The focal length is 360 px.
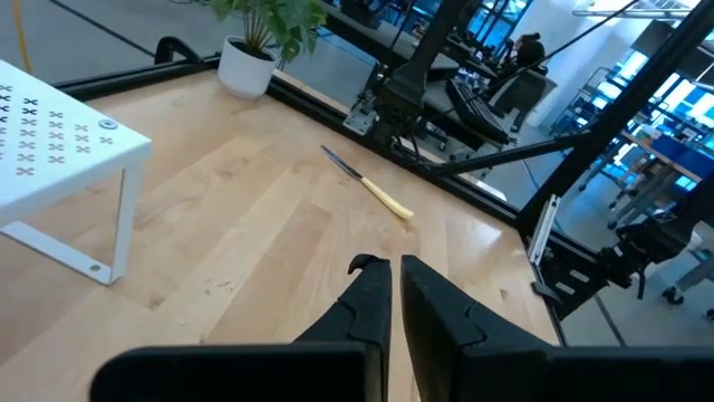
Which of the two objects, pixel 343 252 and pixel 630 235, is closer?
pixel 343 252

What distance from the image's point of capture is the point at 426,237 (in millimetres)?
579

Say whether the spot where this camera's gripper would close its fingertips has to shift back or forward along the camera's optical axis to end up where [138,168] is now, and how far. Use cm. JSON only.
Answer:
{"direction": "forward", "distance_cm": 12.8}

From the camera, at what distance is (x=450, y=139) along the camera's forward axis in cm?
111.8

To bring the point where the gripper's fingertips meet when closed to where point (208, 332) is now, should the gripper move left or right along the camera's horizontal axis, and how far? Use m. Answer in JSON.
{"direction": "left", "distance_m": 0.135}

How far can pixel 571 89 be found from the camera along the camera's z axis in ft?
15.270

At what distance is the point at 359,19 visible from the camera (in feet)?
3.730

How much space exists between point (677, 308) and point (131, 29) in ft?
17.173

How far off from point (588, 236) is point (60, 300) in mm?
4097

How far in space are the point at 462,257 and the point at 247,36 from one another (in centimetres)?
51.5

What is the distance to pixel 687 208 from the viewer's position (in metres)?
0.696

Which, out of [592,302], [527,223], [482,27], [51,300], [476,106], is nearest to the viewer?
[51,300]

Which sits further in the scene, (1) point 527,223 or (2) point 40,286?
(1) point 527,223

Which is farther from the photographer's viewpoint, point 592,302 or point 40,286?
point 592,302

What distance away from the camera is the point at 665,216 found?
2.374 feet

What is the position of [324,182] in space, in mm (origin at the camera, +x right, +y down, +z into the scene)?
(-56, -34, 566)

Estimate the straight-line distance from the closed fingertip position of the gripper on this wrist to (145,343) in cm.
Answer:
24.6

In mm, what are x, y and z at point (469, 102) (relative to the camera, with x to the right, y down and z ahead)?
(336, -315, 1109)

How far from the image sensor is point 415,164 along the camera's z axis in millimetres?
758

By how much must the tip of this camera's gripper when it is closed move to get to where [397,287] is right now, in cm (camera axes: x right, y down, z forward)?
(3.6, 8.1, 32.9)

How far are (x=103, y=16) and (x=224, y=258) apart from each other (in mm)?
3326

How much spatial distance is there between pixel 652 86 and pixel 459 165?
1.144ft

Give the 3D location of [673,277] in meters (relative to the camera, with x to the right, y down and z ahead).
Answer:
(3.149, 0.732, 3.589)

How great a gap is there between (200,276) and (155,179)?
145mm

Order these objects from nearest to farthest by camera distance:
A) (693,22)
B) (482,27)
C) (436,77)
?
(693,22), (436,77), (482,27)

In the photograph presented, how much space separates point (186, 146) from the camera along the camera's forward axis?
0.477 meters

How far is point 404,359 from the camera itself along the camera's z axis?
1.198 feet
